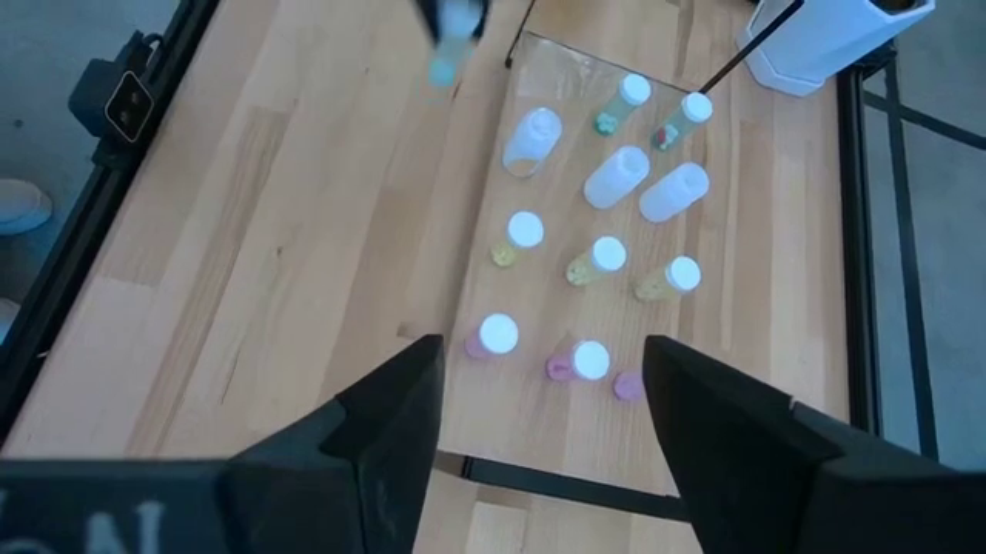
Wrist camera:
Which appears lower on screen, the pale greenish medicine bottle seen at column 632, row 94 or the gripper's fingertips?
the gripper's fingertips

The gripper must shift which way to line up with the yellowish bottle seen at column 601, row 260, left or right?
right

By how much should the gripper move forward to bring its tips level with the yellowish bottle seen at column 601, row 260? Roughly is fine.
10in

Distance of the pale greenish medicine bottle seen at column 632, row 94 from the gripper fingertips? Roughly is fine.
15in

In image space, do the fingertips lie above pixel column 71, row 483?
yes

